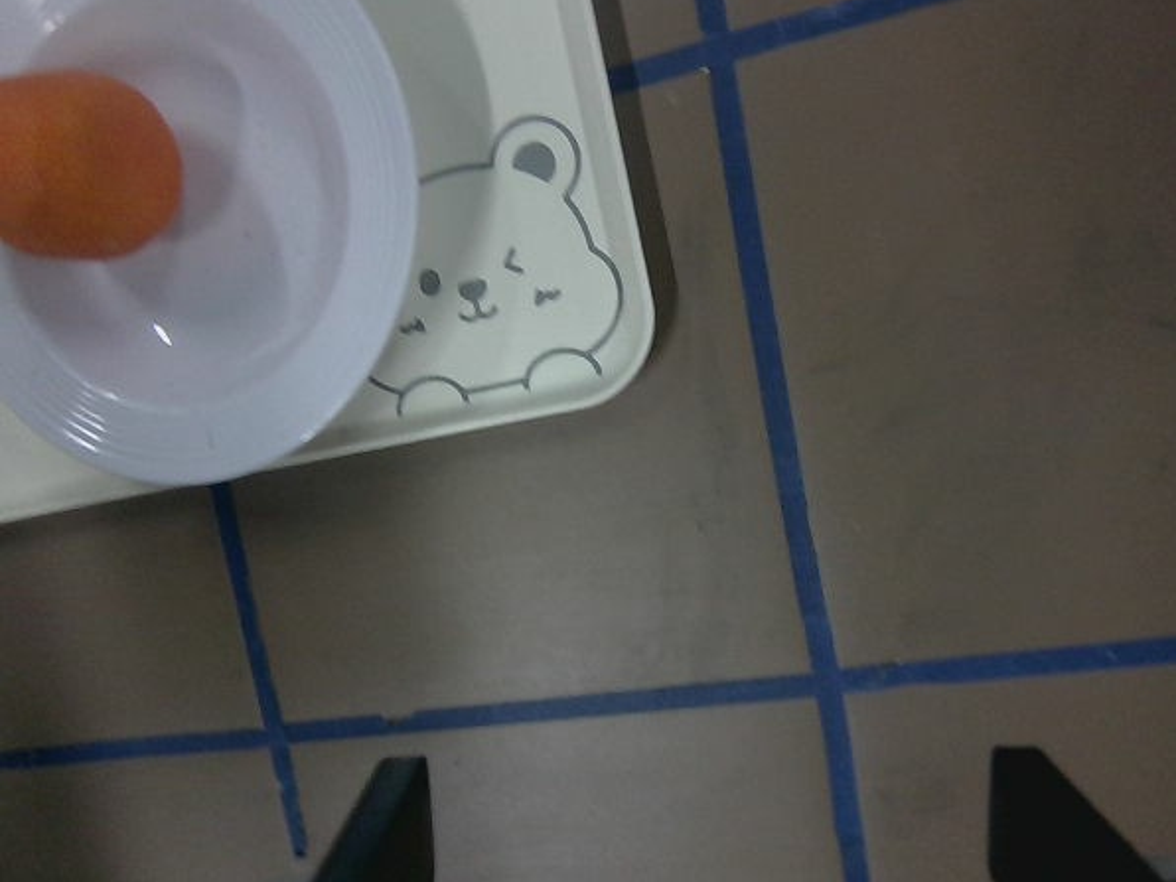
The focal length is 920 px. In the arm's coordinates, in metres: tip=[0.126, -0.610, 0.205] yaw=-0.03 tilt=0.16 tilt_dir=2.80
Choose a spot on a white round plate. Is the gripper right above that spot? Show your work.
White round plate: at (279, 324)
Where the gripper would land: (748, 556)
Gap right in the image: about -0.187 m
Gap up in the image: about 0.096 m
Image right, in the arm's axes = (cos(yaw), sin(yaw)) = (cos(-0.03), sin(-0.03)) = (1.000, -0.030)
Image up, in the arm's axes = (-sin(yaw), cos(yaw)) = (0.030, 1.000)
Move = gap right * image right + gap up * image up = -0.187 * (1.000, -0.030) + 0.096 * (0.030, 1.000) = (-0.184, 0.102) m
Goal = tip + move = (0.126, -0.610) + (-0.184, 0.102) = (-0.058, -0.508) m
Distance to move = sqrt((-0.184)^2 + 0.102^2) = 0.210 m
Lined up (within 0.02 m)? 0.210 >= 0.02, so no
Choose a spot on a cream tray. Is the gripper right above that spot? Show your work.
Cream tray: at (553, 204)
Where the gripper would land: (748, 556)
Gap right in the image: about -0.072 m
Gap up in the image: about 0.138 m
Image right, in the arm's axes = (cos(yaw), sin(yaw)) = (cos(-0.03), sin(-0.03)) = (1.000, -0.030)
Image up, in the arm's axes = (-sin(yaw), cos(yaw)) = (0.030, 1.000)
Move = gap right * image right + gap up * image up = -0.072 * (1.000, -0.030) + 0.138 * (0.030, 1.000) = (-0.068, 0.140) m
Goal = tip + move = (0.126, -0.610) + (-0.068, 0.140) = (0.058, -0.470) m
Distance to move = sqrt((-0.068)^2 + 0.140^2) = 0.156 m
Lined up (within 0.02 m)? 0.156 >= 0.02, so no
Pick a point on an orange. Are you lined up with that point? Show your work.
Orange: at (81, 168)
Where the gripper would land: (748, 556)
Gap right in the image: about -0.229 m
Gap up in the image: about 0.149 m
Image right, in the arm's axes = (cos(yaw), sin(yaw)) = (cos(-0.03), sin(-0.03)) = (1.000, -0.030)
Image up, in the arm's axes = (-sin(yaw), cos(yaw)) = (0.030, 1.000)
Move = gap right * image right + gap up * image up = -0.229 * (1.000, -0.030) + 0.149 * (0.030, 1.000) = (-0.225, 0.156) m
Goal = tip + move = (0.126, -0.610) + (-0.225, 0.156) = (-0.099, -0.454) m
Distance to move = sqrt((-0.225)^2 + 0.156^2) = 0.274 m
Lined up (within 0.02 m)? 0.274 >= 0.02, so no
